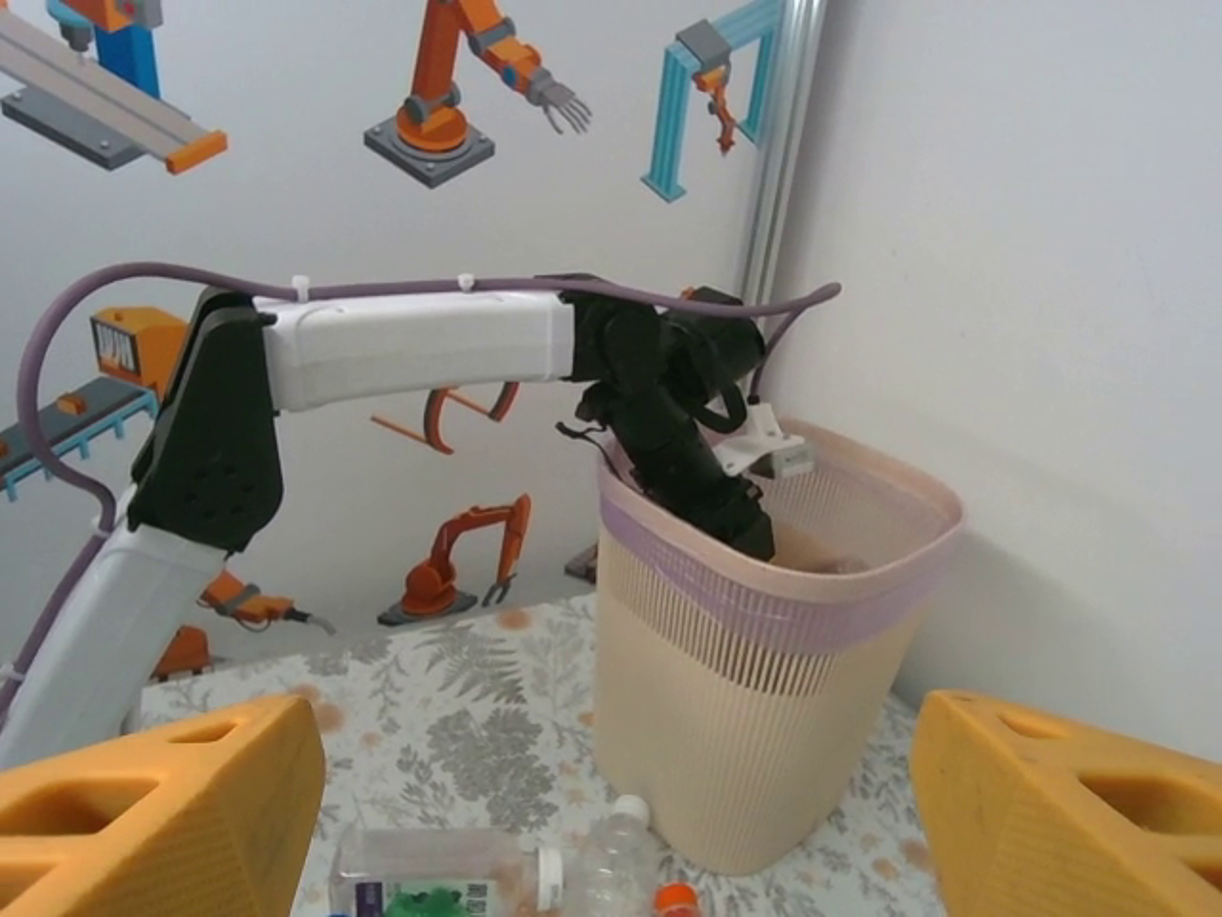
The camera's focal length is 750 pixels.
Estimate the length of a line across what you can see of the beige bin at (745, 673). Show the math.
Real size: about 24.1 cm
Edge pixels: (598, 573), (882, 701)
Size in pixels = sqrt((882 - 598)^2 + (701 - 573)^2) = 312 px
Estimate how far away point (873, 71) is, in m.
0.828
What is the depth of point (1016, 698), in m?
0.742
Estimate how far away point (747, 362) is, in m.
0.548
